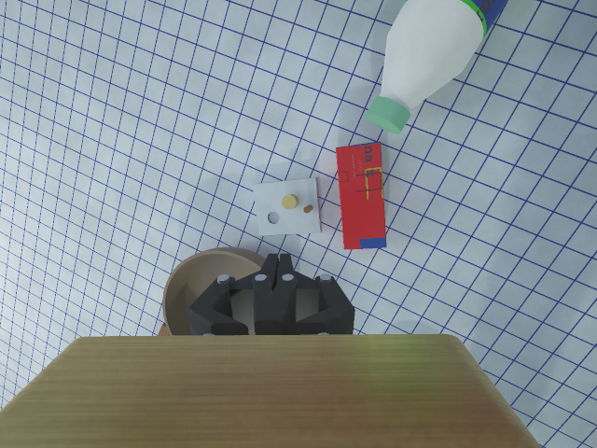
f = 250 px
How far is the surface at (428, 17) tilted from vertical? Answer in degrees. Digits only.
73
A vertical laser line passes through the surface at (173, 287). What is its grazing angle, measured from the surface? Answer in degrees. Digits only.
5
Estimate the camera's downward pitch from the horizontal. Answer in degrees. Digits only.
75
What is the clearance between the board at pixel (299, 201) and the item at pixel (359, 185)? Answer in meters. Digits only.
0.02
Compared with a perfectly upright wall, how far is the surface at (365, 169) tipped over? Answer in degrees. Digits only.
90
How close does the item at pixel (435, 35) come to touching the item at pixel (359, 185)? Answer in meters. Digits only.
0.01
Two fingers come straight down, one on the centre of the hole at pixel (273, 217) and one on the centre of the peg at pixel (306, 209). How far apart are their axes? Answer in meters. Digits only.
0.04
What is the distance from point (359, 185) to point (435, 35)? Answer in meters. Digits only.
0.10
